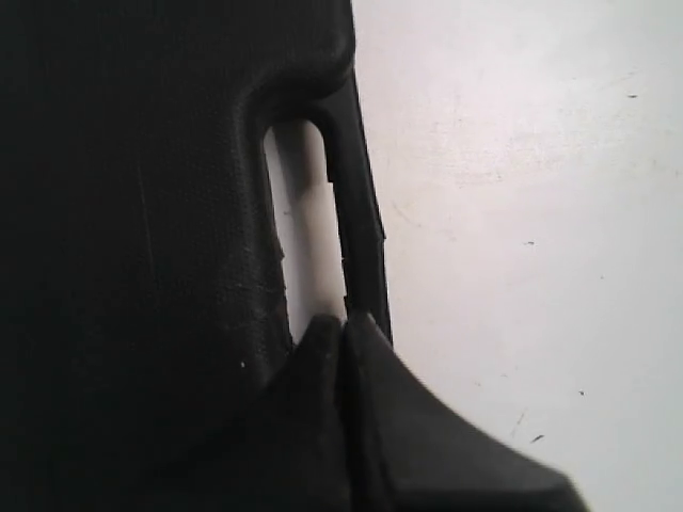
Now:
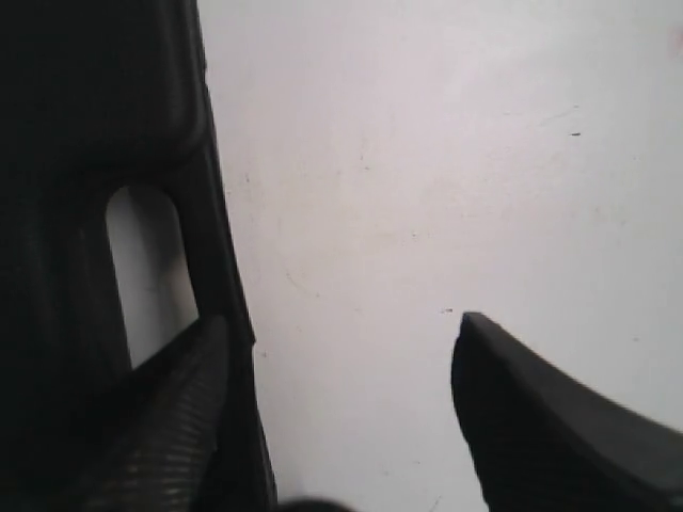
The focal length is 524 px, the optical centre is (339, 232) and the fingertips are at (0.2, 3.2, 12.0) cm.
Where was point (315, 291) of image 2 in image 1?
[417, 222]
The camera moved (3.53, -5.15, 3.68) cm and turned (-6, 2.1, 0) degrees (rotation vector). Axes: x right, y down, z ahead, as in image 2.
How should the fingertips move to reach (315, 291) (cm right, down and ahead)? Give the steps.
Same point in image 1: (417, 222)
Lens distortion: small
Corrected for the turn = (417, 222) rotated by (6, -2.1, 0) degrees = (398, 167)
Shift in y = 167 - 291 = -124 px
Pixels from centre = 167 - 232 = -65 px
Depth = (focal length × move down - pixels from centre × move ahead) / shift = (524 × (-5.15) - (-65) × 3.68) / (-124) = (-2698.6 - (-239.2)) / (-124) = -2459.4 / (-124) = 19.8 cm
Right of the camera = (x - centre x) × depth / focal length = (315 - 339) × 19.8 / 524 = -0.9 cm
Down from the camera = (y - centre y) × depth / focal length = (291 - 232) × 19.8 / 524 = 2.2 cm
Offset = (right, down, depth) - fingertips = (-0.9, 2.2, 19.8) - (0.2, 3.2, 12.0) = (-1.1, -1.0, 7.8) cm
Between the fingers? no
